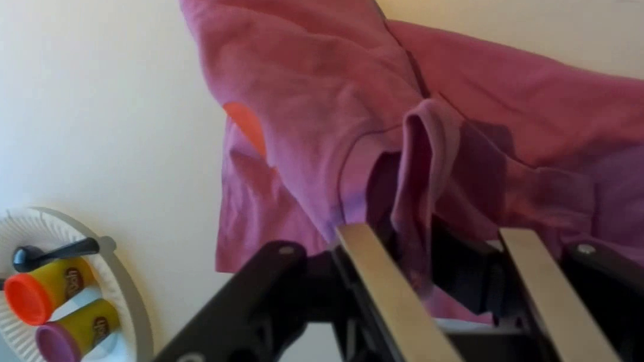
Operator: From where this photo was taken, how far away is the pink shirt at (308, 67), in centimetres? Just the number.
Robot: 19.6
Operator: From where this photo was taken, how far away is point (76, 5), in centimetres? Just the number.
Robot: 33.9
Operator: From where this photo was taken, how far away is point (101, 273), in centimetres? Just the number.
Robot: 41.5
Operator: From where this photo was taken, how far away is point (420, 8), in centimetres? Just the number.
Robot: 23.9
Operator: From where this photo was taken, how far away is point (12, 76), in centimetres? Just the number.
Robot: 39.6
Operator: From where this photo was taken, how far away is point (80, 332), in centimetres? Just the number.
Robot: 40.2
